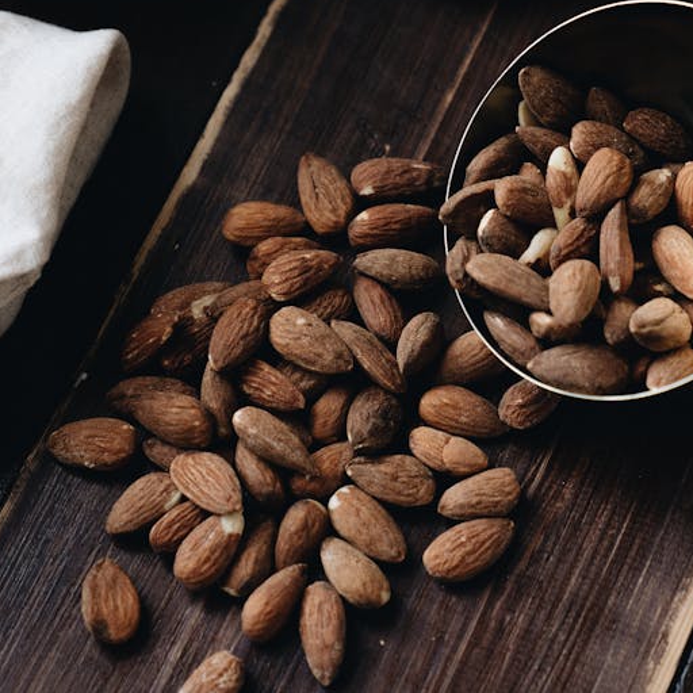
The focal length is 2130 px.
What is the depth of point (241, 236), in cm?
53.8
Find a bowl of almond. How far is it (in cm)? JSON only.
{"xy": [634, 200], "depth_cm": 51.1}
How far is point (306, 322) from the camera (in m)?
0.523
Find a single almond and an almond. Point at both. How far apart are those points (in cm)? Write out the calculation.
Single almond: at (467, 548), depth ≈ 50.8 cm
Almond: at (582, 370), depth ≈ 49.4 cm
Gap across the image ≈ 5.1 cm
Depth gap = 50.8 - 49.4 = 1.4 cm
Total distance = √(gap across the image² + depth gap²) = √(5.1² + 1.4²) = 5.3 cm
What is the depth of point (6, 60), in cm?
53.3
